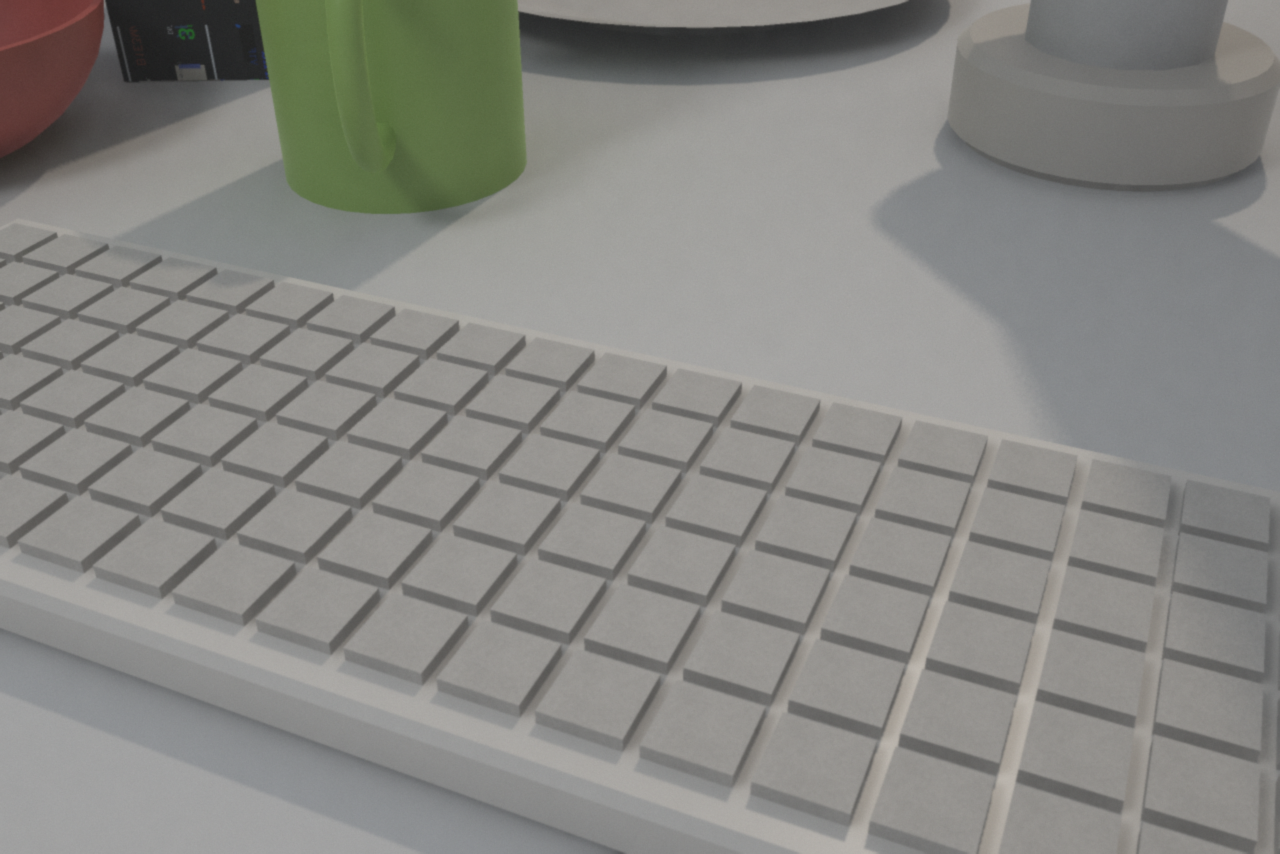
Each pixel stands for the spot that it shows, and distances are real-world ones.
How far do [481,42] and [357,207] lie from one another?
0.067m

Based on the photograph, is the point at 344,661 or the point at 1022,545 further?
the point at 1022,545

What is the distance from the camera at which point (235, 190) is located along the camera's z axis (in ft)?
1.421

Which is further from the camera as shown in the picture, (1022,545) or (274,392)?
(274,392)

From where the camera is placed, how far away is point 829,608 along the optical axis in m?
0.237

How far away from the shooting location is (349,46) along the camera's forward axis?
35.0cm

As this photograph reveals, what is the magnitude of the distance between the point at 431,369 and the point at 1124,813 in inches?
7.05

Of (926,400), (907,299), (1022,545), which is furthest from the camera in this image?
(907,299)

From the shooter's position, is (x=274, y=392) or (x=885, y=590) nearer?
(x=885, y=590)

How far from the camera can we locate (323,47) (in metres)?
0.388

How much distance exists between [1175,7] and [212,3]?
35.9cm

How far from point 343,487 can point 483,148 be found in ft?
0.611

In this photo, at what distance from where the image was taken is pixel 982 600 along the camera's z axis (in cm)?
23.5

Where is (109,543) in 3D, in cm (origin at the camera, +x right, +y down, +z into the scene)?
(-10.4, 2.3, 25.1)

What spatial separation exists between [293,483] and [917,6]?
0.452 metres

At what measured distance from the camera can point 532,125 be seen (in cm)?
48.2

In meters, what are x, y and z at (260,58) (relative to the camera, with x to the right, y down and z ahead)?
(-0.155, -0.151, 0.521)

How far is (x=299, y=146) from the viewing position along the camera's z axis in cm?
41.5

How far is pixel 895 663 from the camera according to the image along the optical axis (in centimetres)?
22.1

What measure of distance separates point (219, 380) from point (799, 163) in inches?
9.10

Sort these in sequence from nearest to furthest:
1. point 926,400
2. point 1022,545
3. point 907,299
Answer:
point 1022,545 → point 926,400 → point 907,299

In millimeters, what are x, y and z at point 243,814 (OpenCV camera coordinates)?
(-67, 66, 216)

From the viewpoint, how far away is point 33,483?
0.266 m
